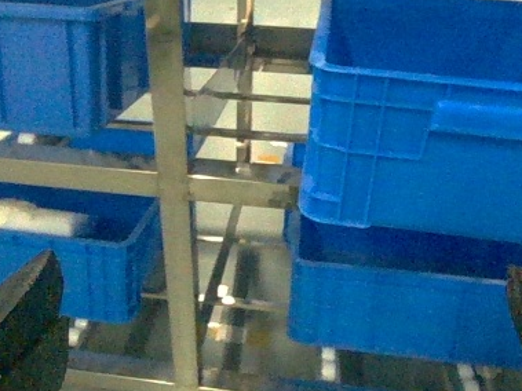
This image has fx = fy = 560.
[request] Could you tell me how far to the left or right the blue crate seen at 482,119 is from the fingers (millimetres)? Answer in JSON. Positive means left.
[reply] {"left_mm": -192}
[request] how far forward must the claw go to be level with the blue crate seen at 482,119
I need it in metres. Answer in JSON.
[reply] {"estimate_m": 0.334}
